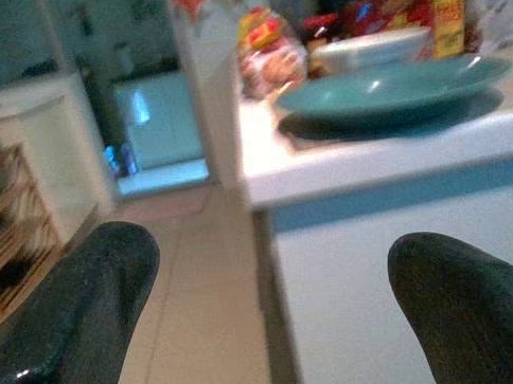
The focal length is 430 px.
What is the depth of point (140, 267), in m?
0.089
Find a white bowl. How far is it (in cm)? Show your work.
Location: (355, 53)
Endpoints: (318, 60), (426, 41)
Span in the image = sqrt((426 - 318)^2 + (60 - 41)^2) = 110 px
Actual span: about 14.2 cm
Distance = focal length * actual span / span in the image = 430 * 14.2 / 110 = 55.5 cm
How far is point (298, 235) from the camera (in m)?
0.430
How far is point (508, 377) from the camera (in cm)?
6.4
